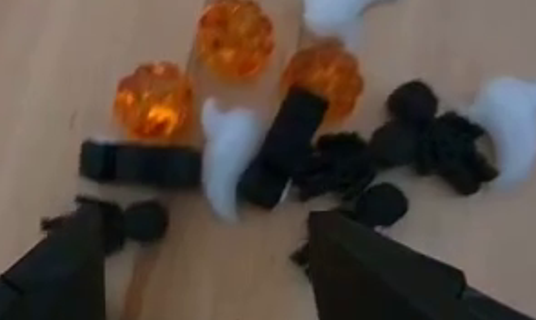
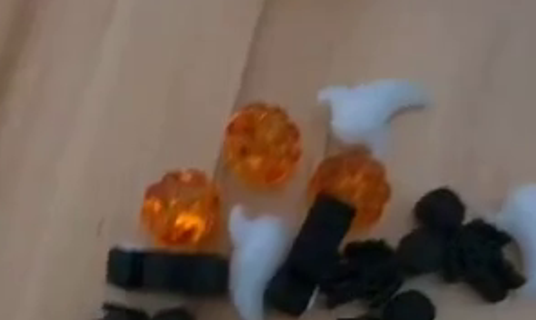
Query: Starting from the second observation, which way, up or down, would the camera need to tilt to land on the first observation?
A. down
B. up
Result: A. down
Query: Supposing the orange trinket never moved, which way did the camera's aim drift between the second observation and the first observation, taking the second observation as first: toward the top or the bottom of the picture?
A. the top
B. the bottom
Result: B. the bottom
